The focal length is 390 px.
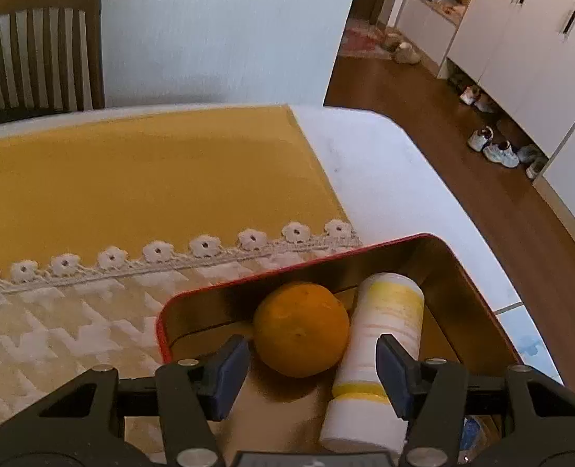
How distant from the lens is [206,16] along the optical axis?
0.92 metres

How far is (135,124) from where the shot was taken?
353mm

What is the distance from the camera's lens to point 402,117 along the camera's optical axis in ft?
6.17

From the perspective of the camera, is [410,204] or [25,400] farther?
[410,204]

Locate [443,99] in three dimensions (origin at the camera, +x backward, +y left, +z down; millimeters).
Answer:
(-2120, -920, -816)

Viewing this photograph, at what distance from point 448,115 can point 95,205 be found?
2098 mm

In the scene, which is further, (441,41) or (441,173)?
(441,41)

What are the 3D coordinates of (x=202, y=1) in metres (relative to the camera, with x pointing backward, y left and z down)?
(-0.878, 0.229, -0.606)

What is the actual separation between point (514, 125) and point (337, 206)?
200.7cm

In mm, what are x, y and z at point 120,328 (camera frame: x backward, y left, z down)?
(-233, 109, 60)

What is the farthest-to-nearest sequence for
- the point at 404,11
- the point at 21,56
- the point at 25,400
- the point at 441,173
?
1. the point at 404,11
2. the point at 441,173
3. the point at 21,56
4. the point at 25,400

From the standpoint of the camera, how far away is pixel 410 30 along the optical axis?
7.948 ft

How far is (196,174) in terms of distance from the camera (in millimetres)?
327

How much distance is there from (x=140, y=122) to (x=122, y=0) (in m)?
0.71

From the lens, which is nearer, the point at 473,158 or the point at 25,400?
the point at 25,400

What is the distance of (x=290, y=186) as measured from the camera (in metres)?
0.34

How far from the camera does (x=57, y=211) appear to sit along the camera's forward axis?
0.28m

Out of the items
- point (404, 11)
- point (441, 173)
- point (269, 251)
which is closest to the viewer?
point (269, 251)

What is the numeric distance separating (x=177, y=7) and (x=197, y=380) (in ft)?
3.36

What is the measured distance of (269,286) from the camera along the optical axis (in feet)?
0.70

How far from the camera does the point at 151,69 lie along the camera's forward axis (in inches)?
38.78

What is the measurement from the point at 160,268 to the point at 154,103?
0.96 m

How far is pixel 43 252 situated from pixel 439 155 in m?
1.76
